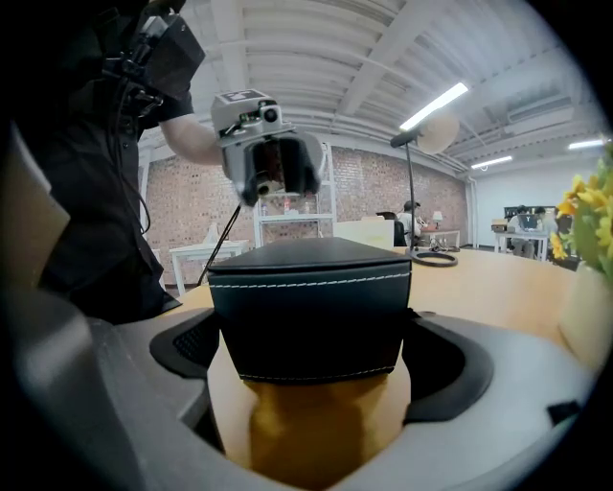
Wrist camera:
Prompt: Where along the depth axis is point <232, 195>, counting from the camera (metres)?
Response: 2.074 metres

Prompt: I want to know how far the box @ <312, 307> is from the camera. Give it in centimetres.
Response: 6.7 centimetres

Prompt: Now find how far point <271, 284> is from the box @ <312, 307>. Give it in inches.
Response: 0.9 inches

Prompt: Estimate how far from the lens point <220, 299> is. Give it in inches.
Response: 2.7 inches

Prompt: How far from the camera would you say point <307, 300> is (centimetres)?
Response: 6.6 centimetres

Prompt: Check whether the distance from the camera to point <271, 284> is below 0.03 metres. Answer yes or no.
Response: No

